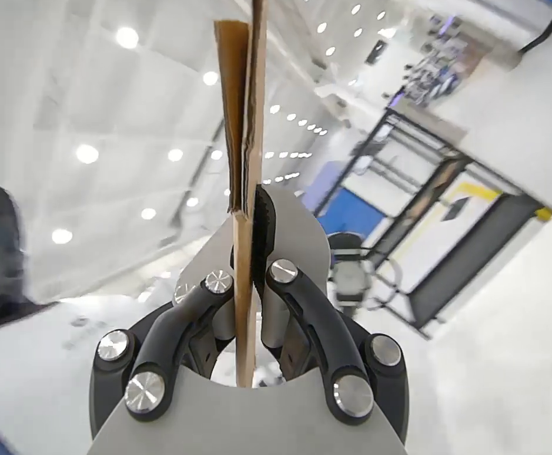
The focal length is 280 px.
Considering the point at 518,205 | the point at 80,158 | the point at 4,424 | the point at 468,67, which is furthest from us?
the point at 468,67

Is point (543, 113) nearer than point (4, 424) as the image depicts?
No

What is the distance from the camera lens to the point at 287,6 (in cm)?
381.3

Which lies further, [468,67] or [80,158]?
[468,67]

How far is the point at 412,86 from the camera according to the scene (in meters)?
5.046

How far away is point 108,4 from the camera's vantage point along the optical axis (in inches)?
85.34

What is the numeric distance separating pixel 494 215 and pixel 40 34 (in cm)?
325.8

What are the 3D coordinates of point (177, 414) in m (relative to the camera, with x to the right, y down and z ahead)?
(-0.021, 0.039, 0.059)

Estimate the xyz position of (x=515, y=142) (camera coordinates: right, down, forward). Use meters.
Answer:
(2.104, -0.730, 2.476)

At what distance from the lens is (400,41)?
5060 mm

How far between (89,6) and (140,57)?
63.6 cm

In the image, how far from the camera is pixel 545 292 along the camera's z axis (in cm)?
46.7

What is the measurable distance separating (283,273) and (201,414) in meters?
0.040

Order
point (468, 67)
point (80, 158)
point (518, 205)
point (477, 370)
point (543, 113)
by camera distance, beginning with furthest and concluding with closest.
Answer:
point (468, 67)
point (80, 158)
point (543, 113)
point (518, 205)
point (477, 370)

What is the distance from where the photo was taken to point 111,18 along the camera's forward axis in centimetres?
225.3

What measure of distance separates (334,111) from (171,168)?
3.660 meters

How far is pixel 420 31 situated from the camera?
4.850 m

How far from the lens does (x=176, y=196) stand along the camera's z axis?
4.589 m

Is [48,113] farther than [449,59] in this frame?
No

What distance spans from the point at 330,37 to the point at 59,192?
524.8cm

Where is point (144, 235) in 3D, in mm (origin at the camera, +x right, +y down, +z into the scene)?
(-2204, 176, 4498)

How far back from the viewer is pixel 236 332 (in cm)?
9.5

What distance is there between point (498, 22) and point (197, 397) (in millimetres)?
4669
